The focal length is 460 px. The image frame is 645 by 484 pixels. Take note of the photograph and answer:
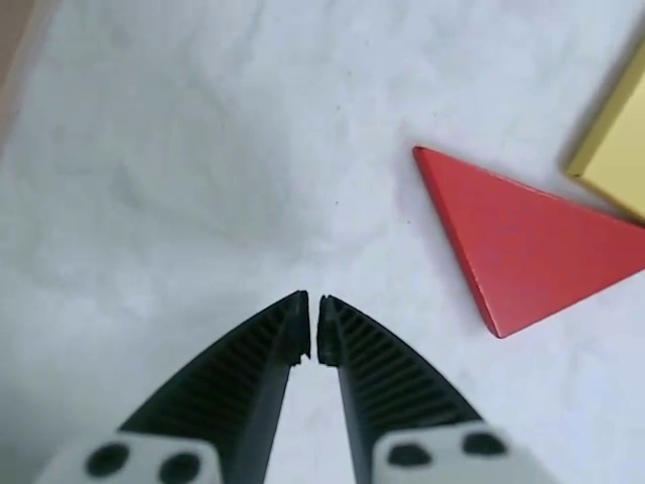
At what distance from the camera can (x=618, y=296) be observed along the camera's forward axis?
0.164m

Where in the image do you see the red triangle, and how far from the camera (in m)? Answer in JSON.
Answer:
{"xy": [524, 253], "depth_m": 0.154}

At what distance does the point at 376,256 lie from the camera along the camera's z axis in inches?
6.13

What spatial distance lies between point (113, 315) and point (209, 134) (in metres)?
0.067

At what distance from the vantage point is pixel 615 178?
0.150 meters

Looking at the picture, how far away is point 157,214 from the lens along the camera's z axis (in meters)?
0.147

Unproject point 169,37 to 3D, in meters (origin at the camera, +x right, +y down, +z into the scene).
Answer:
(-0.044, -0.060, 0.139)

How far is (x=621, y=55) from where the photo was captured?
15.1 centimetres

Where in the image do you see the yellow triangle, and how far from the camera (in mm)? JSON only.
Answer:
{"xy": [620, 162], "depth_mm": 149}

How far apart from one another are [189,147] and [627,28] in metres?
0.148

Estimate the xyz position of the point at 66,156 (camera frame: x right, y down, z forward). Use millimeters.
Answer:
(-77, -24, 141)

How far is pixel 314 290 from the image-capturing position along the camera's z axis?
0.156 meters

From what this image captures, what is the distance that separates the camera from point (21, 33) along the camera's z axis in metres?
0.133

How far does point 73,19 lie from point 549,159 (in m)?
0.155

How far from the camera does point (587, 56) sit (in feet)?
0.488

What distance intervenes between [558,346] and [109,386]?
0.514ft
